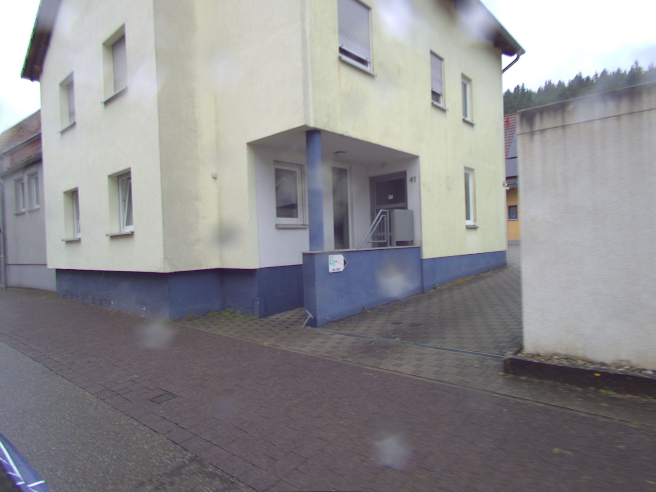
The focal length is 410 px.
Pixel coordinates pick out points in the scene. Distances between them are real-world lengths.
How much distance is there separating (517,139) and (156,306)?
6567 millimetres

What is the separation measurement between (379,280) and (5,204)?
16384 mm

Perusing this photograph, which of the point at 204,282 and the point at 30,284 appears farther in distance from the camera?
the point at 30,284

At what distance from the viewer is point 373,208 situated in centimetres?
1021

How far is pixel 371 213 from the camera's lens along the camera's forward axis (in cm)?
1019

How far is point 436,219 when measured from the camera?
9.63 m

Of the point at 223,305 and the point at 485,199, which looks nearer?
the point at 223,305

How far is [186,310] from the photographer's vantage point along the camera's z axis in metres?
7.71

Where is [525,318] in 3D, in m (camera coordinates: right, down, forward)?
(3.05, 1.09, 6.35)

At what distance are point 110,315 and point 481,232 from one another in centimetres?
961

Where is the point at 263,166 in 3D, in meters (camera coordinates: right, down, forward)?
(-1.21, -1.45, 7.66)

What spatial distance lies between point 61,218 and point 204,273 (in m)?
5.68

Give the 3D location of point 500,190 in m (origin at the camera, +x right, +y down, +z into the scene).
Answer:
(5.48, -1.70, 12.98)

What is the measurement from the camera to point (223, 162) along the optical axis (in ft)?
25.9

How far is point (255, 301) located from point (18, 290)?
520 inches

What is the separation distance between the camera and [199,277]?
7.88m

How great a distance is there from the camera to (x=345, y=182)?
9845 mm

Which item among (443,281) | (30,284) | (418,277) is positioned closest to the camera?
(418,277)

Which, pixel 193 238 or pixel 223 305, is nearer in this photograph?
pixel 193 238

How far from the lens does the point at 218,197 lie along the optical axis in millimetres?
7998

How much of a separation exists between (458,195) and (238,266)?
6060 mm

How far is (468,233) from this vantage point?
11.0m

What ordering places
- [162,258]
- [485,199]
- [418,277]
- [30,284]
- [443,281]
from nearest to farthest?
[162,258] → [418,277] → [443,281] → [485,199] → [30,284]
